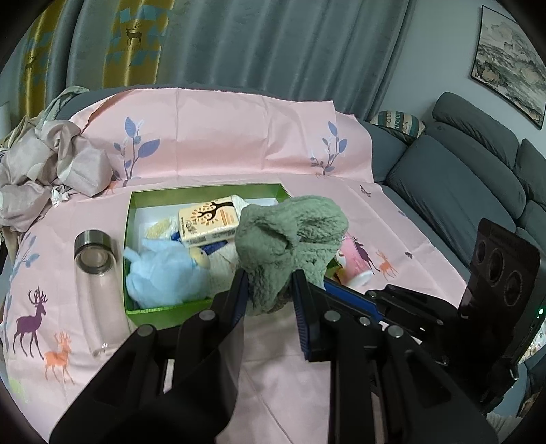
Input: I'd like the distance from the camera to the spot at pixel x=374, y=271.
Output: Roughly 38.1 centimeters from the viewpoint.
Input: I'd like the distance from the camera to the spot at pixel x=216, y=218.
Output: Roughly 24.3 centimeters from the viewpoint.
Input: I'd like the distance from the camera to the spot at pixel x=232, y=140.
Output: Roughly 50.8 centimeters from the viewpoint.
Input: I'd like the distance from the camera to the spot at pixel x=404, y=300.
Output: Roughly 12.8 centimeters from the viewpoint.
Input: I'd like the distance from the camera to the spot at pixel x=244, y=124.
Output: Roughly 50.6 centimeters from the viewpoint.
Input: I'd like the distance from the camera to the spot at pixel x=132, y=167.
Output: Roughly 42.1 centimeters from the viewpoint.
